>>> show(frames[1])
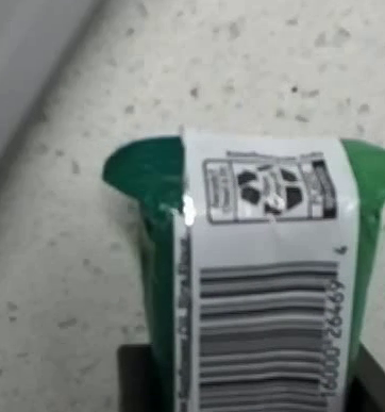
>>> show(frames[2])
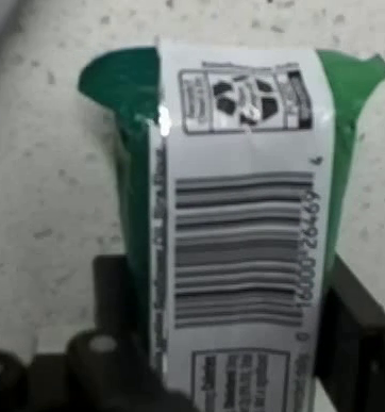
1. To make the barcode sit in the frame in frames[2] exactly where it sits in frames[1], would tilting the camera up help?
Yes
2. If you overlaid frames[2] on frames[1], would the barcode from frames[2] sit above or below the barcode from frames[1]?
Above
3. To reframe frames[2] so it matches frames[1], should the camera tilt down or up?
Up
